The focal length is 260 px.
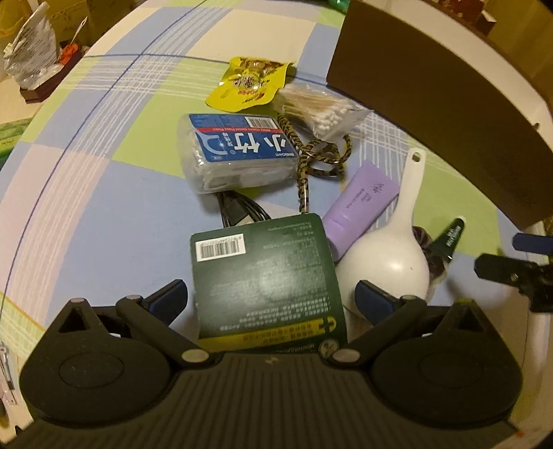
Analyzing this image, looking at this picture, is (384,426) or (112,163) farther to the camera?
(112,163)

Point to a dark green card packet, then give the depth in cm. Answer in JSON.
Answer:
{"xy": [266, 280], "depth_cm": 15.8}

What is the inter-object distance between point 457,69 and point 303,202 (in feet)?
0.690

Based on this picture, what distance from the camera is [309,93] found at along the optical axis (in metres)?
0.227

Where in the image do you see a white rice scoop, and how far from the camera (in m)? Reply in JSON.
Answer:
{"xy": [390, 255], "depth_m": 0.162}

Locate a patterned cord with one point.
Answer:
(311, 155)

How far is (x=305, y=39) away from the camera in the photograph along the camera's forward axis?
0.969 ft

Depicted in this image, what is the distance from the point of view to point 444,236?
0.612ft

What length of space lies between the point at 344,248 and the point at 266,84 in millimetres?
182

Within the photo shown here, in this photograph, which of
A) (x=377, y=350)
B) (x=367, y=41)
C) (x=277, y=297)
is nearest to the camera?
(x=377, y=350)

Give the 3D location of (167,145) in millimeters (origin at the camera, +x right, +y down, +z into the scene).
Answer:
(-94, -68, 211)

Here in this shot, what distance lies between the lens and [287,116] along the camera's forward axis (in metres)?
0.227

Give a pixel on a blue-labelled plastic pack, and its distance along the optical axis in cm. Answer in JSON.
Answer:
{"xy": [238, 155], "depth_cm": 16.8}

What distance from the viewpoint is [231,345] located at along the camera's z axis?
0.145m

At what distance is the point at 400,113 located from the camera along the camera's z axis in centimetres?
24.8

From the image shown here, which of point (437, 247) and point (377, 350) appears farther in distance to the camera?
point (437, 247)

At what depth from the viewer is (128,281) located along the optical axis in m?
0.169

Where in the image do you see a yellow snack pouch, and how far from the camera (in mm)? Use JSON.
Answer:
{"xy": [250, 82], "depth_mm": 247}

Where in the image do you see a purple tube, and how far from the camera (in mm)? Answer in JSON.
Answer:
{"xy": [361, 204], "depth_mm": 197}

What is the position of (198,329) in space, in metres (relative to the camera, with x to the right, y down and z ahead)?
(-0.052, 0.077, 0.164)

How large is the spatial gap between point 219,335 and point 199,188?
0.322 ft

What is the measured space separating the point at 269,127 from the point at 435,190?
18.0 centimetres

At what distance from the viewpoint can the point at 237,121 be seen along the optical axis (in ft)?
0.605
